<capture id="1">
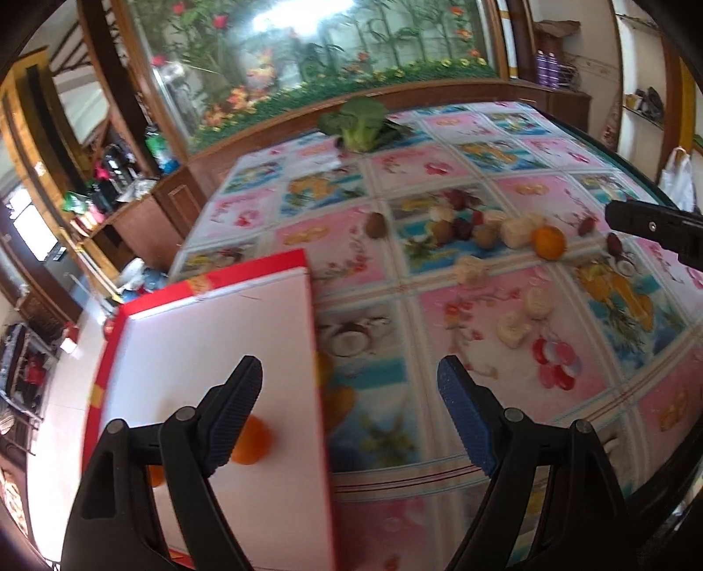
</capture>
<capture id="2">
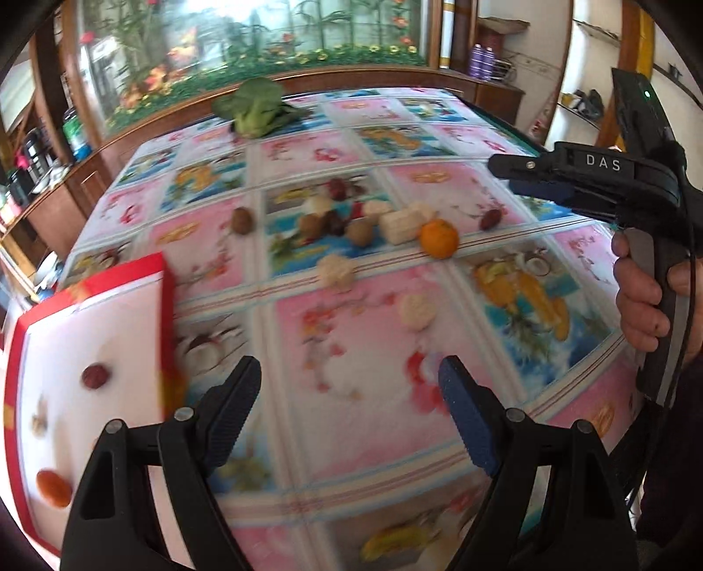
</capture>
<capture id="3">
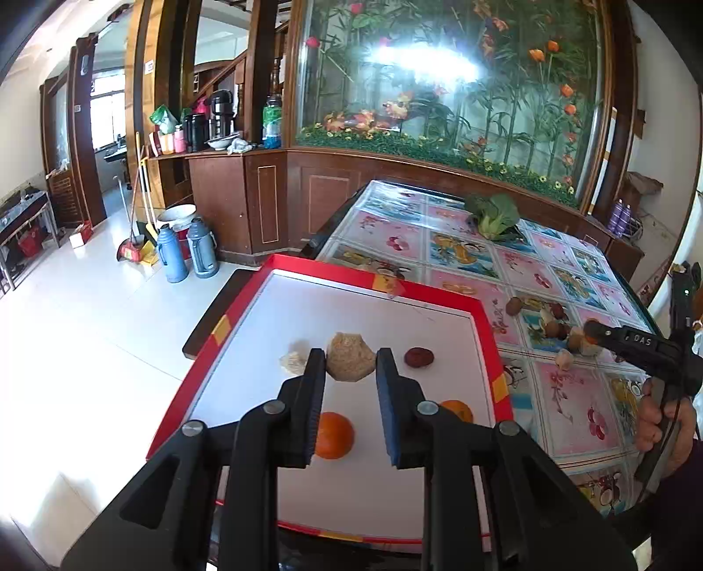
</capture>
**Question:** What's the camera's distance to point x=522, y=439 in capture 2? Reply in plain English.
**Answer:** I'd say 5.6 centimetres.

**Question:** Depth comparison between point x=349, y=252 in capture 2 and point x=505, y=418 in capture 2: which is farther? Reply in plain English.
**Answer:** My answer is point x=349, y=252 in capture 2.

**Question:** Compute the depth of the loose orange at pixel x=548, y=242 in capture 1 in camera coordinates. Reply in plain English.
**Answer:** It's 18.2 centimetres away.

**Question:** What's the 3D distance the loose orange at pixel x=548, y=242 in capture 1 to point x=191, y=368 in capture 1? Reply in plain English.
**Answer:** roughly 32.9 centimetres

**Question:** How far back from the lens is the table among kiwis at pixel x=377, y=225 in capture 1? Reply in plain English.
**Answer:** Close to 25.7 centimetres.

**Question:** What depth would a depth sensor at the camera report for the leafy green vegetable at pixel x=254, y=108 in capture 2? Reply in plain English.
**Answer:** The camera is 33.1 centimetres from the leafy green vegetable at pixel x=254, y=108 in capture 2.

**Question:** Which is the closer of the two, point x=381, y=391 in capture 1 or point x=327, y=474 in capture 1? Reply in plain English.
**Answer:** point x=327, y=474 in capture 1

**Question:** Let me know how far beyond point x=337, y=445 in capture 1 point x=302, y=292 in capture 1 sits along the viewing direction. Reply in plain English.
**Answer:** About 8.8 centimetres further away.

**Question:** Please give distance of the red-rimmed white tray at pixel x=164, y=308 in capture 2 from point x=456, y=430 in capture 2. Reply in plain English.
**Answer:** Just about 20.7 centimetres.

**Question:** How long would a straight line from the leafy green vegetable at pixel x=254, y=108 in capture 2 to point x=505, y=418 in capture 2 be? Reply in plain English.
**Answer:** Somewhere around 45.9 centimetres.

